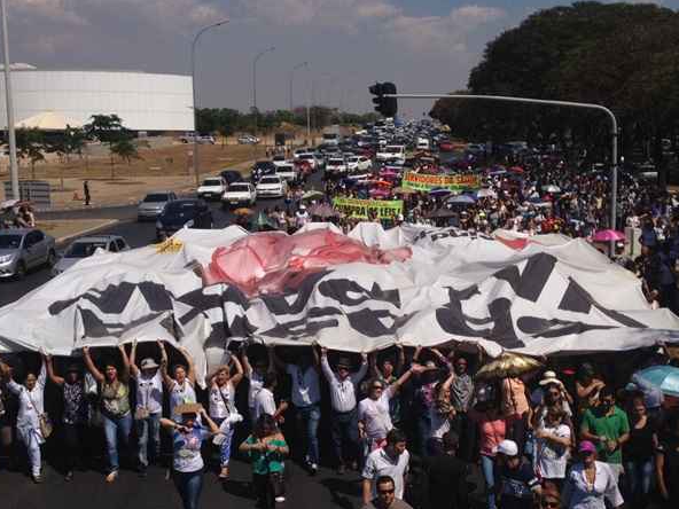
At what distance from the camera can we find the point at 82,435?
11.6 meters

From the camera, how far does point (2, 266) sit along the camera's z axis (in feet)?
86.0

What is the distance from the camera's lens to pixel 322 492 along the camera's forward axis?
10633 millimetres

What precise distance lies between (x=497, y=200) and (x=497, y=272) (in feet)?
64.5

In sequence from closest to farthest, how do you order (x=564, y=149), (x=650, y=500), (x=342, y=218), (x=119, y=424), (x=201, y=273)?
(x=650, y=500), (x=119, y=424), (x=201, y=273), (x=342, y=218), (x=564, y=149)

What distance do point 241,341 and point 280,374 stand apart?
2.19 feet

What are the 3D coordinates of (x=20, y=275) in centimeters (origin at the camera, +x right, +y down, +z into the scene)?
(-927, 61, 2674)

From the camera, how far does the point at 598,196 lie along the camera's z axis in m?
34.8

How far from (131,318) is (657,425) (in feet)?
22.3

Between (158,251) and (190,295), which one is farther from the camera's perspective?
(158,251)

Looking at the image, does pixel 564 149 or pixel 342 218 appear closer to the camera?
pixel 342 218

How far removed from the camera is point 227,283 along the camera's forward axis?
12.9 metres

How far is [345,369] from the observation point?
1097 centimetres

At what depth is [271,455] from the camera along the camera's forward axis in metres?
9.07

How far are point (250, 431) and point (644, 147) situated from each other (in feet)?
234

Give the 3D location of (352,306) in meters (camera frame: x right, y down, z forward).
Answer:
(0.18, 0.71, 12.41)

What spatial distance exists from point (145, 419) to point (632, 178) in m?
37.5

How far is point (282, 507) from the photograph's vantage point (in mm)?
10240

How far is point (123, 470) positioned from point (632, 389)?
20.4 feet

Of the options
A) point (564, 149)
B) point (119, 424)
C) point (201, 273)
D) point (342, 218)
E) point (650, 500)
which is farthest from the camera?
point (564, 149)

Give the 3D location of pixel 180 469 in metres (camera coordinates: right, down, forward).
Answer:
(-1.56, 2.11, 9.01)

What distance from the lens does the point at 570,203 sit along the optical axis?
109 feet

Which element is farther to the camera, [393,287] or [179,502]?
[393,287]
